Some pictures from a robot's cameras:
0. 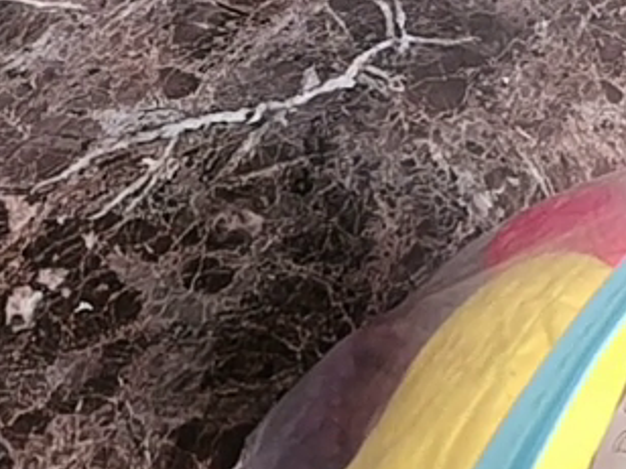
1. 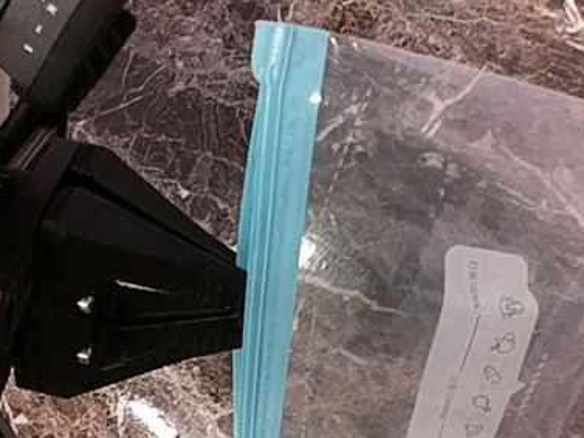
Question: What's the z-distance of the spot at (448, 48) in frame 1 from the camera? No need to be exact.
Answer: 350 mm.

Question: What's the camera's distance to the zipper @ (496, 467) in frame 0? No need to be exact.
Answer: 86 mm.

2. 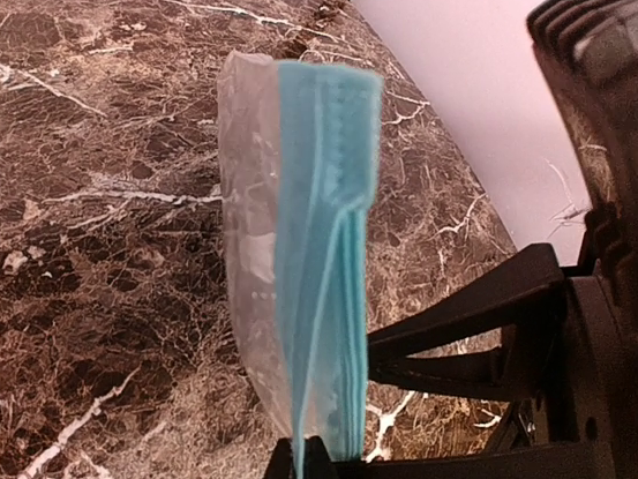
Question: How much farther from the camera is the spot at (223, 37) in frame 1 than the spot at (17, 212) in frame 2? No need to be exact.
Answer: 220 mm.

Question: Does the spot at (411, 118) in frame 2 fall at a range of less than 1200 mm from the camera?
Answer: Yes.

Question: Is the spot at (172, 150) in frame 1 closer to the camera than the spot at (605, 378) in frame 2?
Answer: No.

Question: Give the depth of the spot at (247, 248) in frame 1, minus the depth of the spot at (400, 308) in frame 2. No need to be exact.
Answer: -209 mm.

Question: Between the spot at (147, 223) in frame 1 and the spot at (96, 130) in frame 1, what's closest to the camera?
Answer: The spot at (147, 223) in frame 1.

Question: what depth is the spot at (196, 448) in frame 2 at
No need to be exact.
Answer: 204 mm.

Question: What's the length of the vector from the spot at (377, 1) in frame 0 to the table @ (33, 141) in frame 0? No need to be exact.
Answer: 181 mm.

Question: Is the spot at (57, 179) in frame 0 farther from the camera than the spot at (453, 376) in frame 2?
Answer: Yes.

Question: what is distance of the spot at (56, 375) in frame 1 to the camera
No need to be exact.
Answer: 143 mm.

